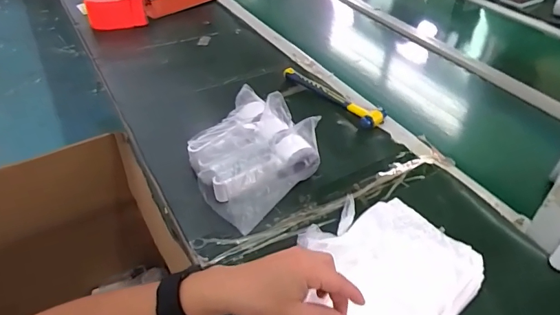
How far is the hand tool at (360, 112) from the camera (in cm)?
82.0
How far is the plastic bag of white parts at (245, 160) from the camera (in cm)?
64.1
